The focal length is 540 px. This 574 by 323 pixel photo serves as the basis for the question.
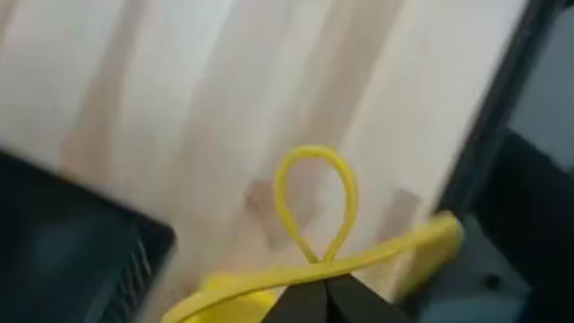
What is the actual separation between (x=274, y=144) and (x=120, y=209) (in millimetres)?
83

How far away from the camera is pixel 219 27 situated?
0.264 meters

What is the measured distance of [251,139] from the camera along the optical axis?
0.272 meters

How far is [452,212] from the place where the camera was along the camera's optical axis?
0.972 feet

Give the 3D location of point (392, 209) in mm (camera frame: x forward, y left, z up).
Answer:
(290, -57, -26)

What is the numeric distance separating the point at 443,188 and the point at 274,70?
11.2 cm

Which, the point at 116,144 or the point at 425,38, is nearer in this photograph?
the point at 116,144

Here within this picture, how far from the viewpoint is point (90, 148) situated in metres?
0.257

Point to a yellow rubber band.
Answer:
(312, 217)

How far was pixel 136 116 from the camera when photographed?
26.0cm

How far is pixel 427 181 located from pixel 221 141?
4.45 inches

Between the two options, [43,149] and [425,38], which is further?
[425,38]

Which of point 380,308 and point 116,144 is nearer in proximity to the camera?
point 380,308

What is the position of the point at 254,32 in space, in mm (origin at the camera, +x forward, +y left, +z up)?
(268, 16, 63)

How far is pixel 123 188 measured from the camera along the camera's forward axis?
26.2cm

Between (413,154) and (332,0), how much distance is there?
0.090 meters

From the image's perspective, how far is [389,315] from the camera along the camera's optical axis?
0.267 ft

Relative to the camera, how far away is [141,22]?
257 millimetres
